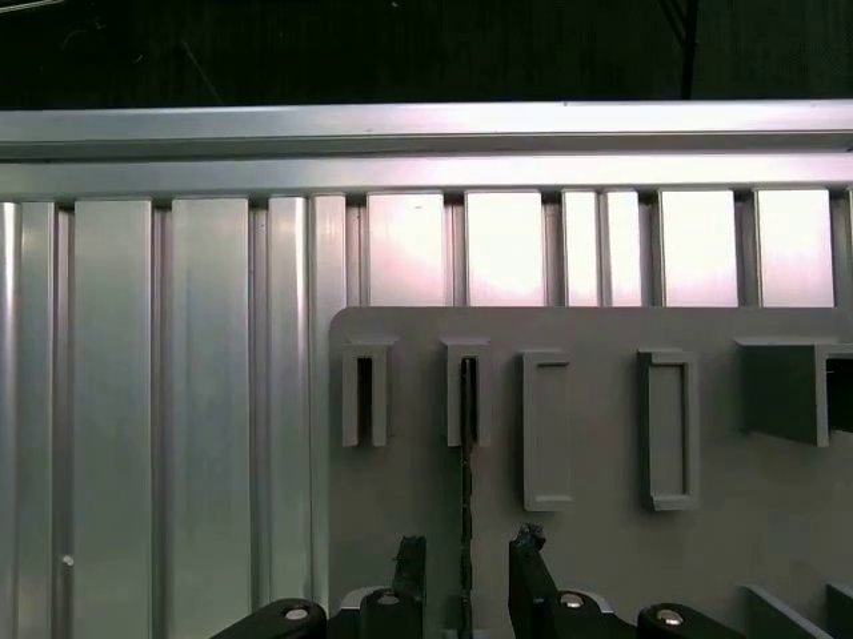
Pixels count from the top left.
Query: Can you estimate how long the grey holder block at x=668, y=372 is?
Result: I'd say 5.9 cm.
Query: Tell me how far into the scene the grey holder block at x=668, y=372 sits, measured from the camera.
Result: Roughly 19.6 cm.
